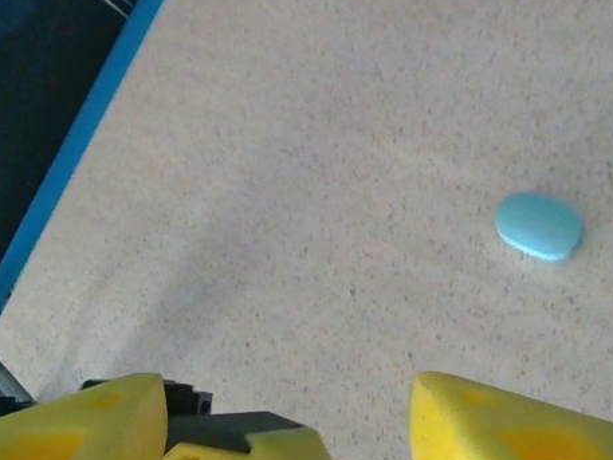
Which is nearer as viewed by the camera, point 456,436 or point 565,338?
point 456,436

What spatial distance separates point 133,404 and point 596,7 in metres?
0.492

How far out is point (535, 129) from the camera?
1.412ft

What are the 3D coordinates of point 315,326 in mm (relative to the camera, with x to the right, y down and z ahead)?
(8, 85, 472)

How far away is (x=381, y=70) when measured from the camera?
517 millimetres

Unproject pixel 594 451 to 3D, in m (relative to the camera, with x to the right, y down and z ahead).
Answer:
(0.035, 0.027, 0.067)

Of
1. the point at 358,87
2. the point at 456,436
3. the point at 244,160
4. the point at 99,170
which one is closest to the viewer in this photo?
the point at 456,436

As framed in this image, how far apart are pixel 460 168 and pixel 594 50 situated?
0.458 feet

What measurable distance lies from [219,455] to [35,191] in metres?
0.713

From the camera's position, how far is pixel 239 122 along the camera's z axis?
587 mm

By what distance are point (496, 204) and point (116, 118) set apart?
0.512 m

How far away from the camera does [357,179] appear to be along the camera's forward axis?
0.495 meters

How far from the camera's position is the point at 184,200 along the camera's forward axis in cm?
59.4

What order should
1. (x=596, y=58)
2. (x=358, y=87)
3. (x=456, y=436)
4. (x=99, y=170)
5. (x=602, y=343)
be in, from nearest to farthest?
(x=456, y=436) → (x=602, y=343) → (x=596, y=58) → (x=358, y=87) → (x=99, y=170)

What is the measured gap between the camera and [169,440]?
0.169 meters

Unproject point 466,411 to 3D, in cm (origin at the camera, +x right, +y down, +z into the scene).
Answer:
(2.2, 2.5, 7.6)

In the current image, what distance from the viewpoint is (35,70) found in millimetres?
695

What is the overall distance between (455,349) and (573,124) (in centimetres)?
19.9

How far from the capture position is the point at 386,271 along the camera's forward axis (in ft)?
1.495

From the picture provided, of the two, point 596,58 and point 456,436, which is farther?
point 596,58

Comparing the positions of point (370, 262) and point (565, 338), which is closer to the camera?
point (565, 338)

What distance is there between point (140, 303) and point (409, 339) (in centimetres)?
30.6

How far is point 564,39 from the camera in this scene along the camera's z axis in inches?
17.31
